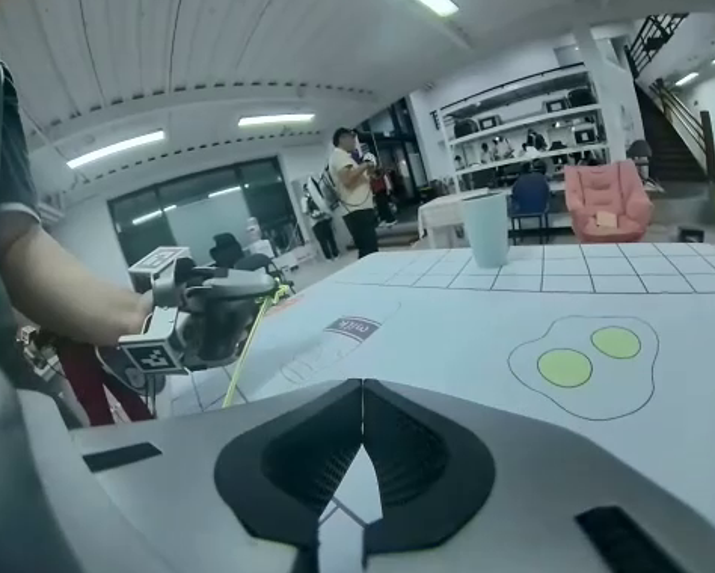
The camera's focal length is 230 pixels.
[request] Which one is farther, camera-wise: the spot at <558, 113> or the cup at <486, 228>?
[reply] the spot at <558, 113>
